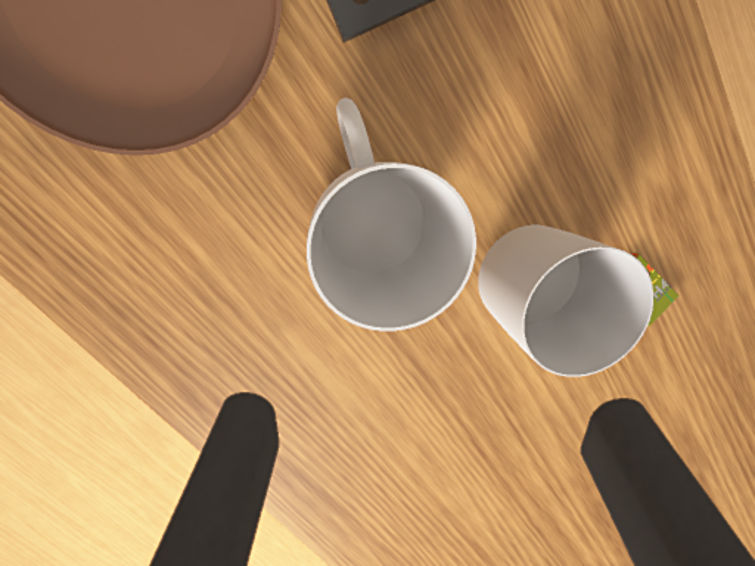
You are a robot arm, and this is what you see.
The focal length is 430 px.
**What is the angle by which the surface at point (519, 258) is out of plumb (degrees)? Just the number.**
1

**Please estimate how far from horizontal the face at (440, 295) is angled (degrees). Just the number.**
89

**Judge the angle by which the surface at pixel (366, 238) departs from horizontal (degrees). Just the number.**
0

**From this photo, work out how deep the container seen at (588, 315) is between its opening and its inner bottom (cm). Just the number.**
8

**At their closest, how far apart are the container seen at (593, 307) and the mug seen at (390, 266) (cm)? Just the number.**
5

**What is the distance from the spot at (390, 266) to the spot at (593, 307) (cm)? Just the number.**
16

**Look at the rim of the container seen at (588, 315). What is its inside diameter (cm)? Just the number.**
9

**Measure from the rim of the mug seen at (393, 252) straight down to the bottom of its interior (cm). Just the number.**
8

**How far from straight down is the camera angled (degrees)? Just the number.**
20

